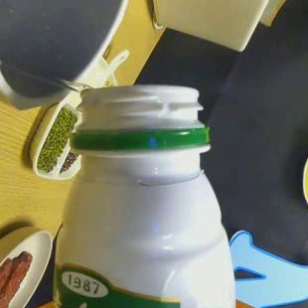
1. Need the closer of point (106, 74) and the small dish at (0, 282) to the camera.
small dish at (0, 282)
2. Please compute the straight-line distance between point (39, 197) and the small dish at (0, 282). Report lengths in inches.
6.7
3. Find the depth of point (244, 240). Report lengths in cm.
71.4
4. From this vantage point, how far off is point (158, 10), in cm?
50.3
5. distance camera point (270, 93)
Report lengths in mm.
747
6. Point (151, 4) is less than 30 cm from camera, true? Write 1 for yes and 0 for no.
0
